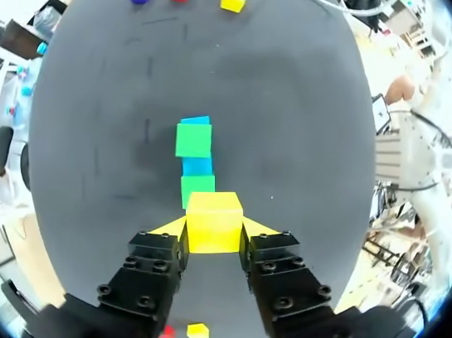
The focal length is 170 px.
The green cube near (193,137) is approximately 1.2 inches in width.
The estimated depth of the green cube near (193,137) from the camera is 6.0 inches.
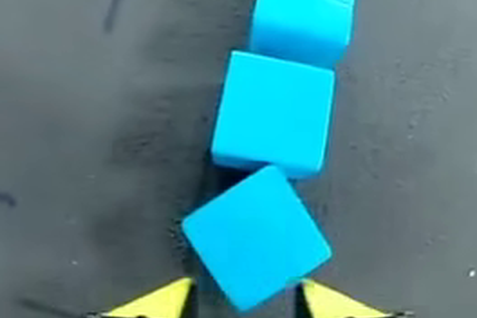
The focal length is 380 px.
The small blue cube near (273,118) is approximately 1.2 inches in width.
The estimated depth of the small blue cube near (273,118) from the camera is 4.1 inches.
